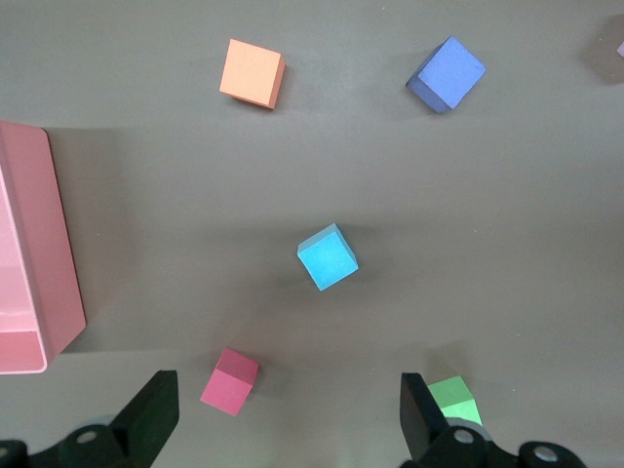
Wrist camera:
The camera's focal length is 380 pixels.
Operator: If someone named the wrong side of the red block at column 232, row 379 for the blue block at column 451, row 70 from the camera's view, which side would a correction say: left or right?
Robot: right
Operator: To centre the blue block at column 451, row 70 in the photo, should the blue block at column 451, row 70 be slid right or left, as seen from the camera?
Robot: left
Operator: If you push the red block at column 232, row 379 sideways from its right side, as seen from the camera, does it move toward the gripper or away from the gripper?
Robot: away from the gripper
